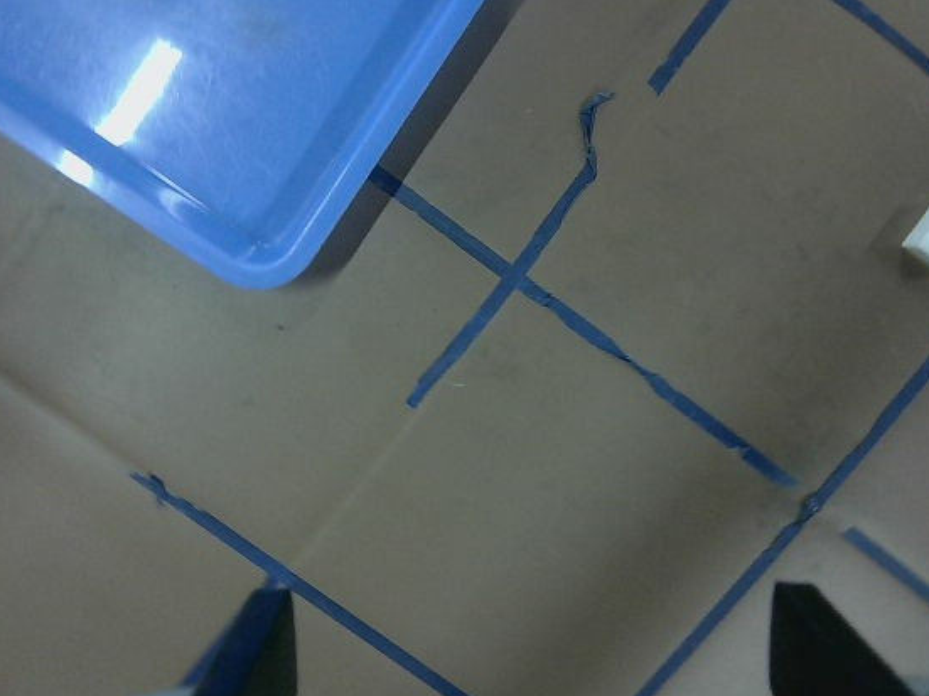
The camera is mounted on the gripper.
Q1. L/R offset to the tray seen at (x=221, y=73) from the tips? Answer in cm.
A1. 15.7 cm left

Q2. Tell me the along-axis distance from the gripper's tips to the tray. Answer in cm.
A2. 31.5 cm

